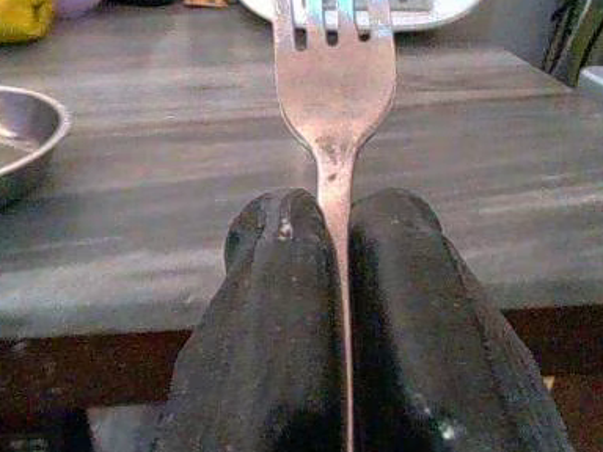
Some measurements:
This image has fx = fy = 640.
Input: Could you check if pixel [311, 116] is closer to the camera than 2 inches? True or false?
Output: false
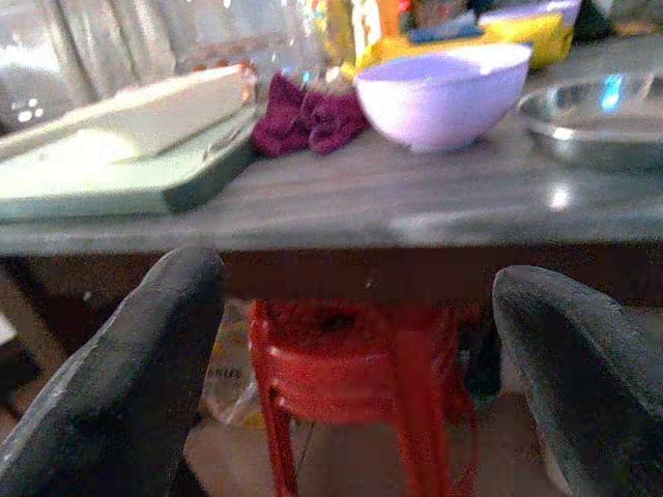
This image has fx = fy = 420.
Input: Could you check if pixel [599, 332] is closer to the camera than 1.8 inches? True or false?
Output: false
